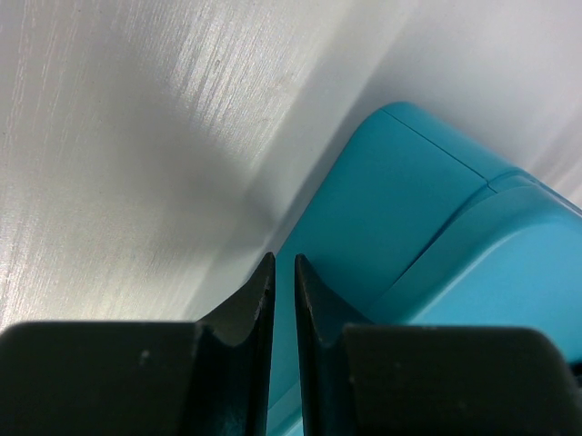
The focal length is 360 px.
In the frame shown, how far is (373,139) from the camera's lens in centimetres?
13.3

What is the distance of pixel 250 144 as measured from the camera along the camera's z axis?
0.12 meters

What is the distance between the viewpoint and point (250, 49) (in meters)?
0.10

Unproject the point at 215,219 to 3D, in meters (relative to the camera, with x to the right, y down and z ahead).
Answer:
(-0.028, 0.000, 0.131)

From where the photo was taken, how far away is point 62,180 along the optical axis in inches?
3.72

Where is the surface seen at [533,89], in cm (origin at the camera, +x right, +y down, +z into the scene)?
(12.8, -6.9, 18.7)

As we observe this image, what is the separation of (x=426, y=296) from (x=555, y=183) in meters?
0.27

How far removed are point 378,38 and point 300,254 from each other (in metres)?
0.09

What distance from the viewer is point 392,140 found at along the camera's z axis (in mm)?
128

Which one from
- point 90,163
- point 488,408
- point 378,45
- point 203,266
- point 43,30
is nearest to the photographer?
point 488,408

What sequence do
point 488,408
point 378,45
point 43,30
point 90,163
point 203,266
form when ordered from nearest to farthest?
point 488,408 → point 43,30 → point 90,163 → point 378,45 → point 203,266

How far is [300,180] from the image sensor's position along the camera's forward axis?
14.1 cm

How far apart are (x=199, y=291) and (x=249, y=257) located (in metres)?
0.03

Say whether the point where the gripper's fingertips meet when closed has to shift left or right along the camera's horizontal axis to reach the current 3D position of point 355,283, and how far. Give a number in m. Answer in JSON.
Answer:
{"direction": "right", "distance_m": 0.026}

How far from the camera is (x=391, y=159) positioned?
127 mm

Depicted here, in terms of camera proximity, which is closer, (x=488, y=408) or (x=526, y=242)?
(x=488, y=408)

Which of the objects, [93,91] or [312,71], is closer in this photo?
[93,91]

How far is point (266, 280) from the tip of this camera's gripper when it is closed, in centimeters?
3.4

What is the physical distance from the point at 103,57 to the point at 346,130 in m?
0.09

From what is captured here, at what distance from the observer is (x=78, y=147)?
91mm

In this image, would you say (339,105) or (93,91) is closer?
(93,91)

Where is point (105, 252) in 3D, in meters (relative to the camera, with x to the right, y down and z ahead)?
(-0.061, 0.010, 0.116)

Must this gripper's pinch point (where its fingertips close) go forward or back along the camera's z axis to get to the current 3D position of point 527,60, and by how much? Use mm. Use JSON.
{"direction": "forward", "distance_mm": 19}

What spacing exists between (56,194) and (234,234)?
6.3 centimetres

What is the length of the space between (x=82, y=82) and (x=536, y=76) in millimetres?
205

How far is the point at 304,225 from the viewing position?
0.15 m

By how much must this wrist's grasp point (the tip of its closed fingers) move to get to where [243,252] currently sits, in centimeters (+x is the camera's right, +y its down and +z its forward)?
(-1.7, -0.5, 0.2)
